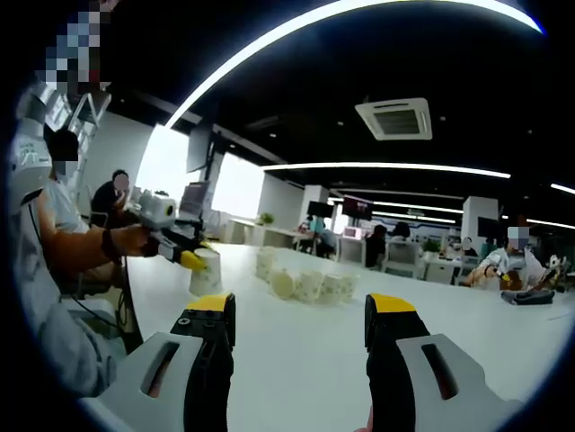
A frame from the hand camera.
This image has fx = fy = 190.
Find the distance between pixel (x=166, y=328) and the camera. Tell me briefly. Roughly 0.21 m from the viewpoint.
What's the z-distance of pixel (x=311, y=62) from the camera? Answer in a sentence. Its depth is about 1.90 m.
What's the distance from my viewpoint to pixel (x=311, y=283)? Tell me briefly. Somewhere near 0.48 m.
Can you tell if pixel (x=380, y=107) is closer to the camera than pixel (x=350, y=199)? Yep.
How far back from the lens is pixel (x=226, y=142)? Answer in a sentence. The camera is 4.68 m from pixel (x=226, y=142).
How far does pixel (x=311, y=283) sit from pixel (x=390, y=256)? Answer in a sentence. That's roughly 2.07 m.
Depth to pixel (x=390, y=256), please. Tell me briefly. Close to 2.16 m.
